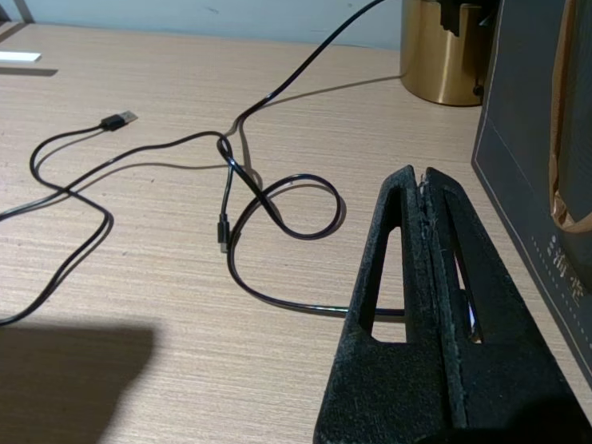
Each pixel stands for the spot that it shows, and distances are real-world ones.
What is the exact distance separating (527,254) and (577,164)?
4.53 inches

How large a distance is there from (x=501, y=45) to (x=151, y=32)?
48.1 cm

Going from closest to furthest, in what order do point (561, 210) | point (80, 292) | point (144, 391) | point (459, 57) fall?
point (561, 210)
point (144, 391)
point (80, 292)
point (459, 57)

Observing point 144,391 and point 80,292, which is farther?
point 80,292

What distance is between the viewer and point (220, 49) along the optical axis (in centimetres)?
63.6

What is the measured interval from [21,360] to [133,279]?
0.272 ft

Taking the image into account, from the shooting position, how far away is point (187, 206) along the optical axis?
1.469 feet

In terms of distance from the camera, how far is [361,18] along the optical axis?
0.600 metres

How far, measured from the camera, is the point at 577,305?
308mm

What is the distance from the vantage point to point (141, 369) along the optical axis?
0.344 metres

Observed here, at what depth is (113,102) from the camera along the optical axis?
570mm

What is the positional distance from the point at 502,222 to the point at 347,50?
12.51 inches

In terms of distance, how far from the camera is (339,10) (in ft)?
1.979

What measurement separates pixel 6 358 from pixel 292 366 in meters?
0.182

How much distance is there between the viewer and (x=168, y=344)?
1.169ft

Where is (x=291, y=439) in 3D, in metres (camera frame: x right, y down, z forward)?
(-0.002, 0.123, 0.298)

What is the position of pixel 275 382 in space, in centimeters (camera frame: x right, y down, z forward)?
(-1.2, 9.9, 32.6)

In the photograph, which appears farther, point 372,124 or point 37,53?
point 37,53

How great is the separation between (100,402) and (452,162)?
13.08 inches

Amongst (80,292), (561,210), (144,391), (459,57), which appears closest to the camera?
(561,210)

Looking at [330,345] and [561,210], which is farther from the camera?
[330,345]

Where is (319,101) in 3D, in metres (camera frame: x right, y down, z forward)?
(0.026, -0.129, 0.547)

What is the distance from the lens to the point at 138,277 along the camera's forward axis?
0.400 m
